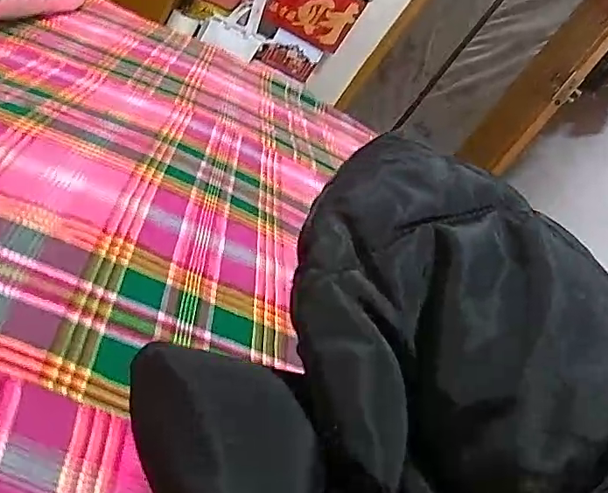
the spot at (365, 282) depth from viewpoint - 120 millimetres
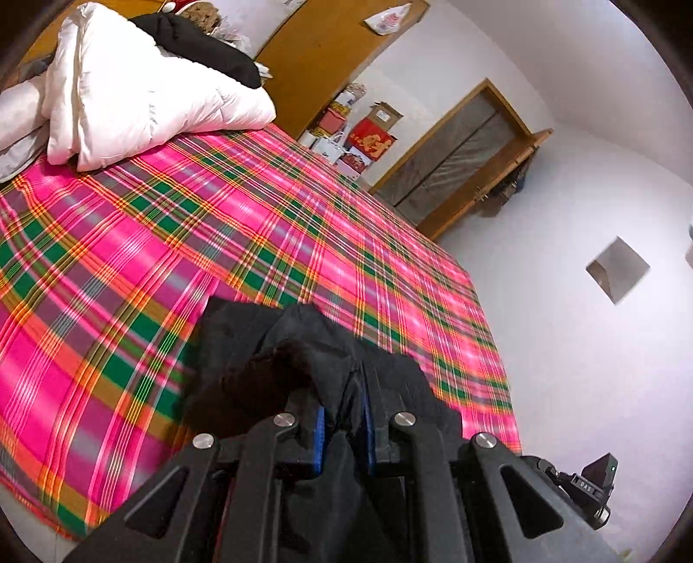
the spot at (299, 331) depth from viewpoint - 337 millimetres
